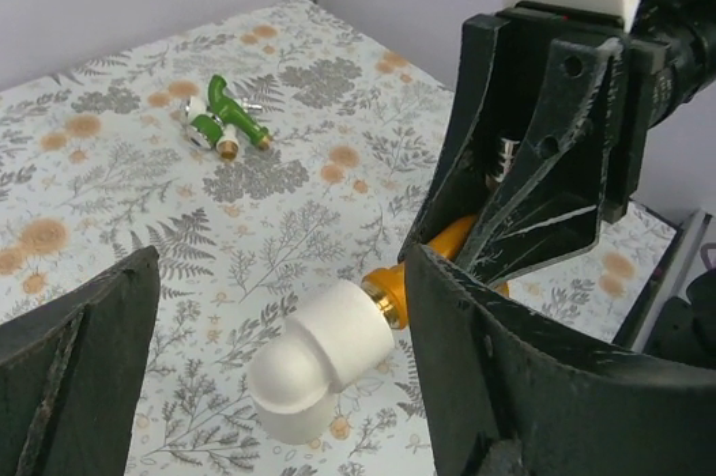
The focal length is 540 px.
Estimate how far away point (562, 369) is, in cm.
6.7
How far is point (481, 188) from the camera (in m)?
0.258
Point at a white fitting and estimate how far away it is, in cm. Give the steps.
Location: (336, 339)
Edge pixels: (263, 424), (370, 298)
Size in the image = sqrt((370 - 263)^2 + (424 - 298)^2) = 165 px
Real size ≈ 6.6 cm
Distance = focal length * real size / size in the image = 540 * 6.6 / 165 = 21.6 cm
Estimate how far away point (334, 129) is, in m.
0.724
